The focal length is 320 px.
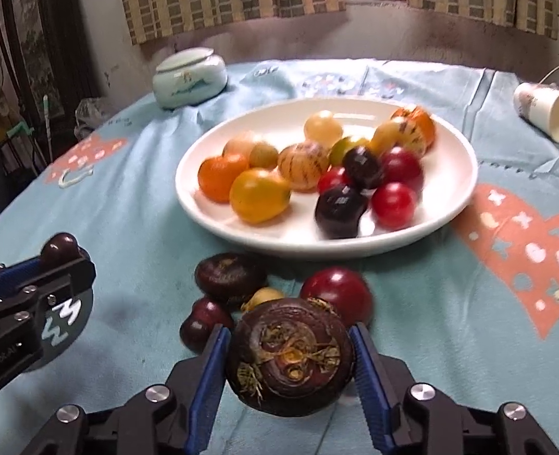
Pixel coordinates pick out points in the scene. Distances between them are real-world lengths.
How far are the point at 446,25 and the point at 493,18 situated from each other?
22.4 centimetres

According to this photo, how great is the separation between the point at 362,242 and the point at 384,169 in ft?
0.255

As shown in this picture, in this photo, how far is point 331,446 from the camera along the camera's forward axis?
12.3cm

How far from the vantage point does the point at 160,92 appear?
1.652 feet

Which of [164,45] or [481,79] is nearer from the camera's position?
[481,79]

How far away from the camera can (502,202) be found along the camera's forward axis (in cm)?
22.2

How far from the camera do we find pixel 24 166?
6.923 ft

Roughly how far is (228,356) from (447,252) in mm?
163

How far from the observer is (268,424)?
137 millimetres

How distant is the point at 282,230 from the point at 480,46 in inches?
40.32

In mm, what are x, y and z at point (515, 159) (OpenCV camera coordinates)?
(247, -77, 266)

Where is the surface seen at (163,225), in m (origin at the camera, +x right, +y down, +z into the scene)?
(-0.101, -0.003, 0.268)

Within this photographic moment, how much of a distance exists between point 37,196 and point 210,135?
29.2cm

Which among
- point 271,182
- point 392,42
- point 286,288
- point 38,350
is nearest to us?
point 38,350

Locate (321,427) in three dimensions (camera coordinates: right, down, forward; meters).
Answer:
(0.020, 0.095, 0.131)

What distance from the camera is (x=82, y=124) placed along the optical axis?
3.498ft

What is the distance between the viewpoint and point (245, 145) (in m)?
0.281

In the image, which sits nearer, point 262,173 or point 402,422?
point 402,422

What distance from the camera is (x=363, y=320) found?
15.4 cm

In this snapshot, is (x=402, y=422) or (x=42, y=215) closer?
(x=402, y=422)

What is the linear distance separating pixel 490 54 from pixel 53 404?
4.067ft

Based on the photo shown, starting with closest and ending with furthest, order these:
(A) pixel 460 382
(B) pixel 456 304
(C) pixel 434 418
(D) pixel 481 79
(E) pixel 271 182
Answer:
1. (C) pixel 434 418
2. (A) pixel 460 382
3. (B) pixel 456 304
4. (E) pixel 271 182
5. (D) pixel 481 79

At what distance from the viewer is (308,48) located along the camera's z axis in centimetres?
101.2
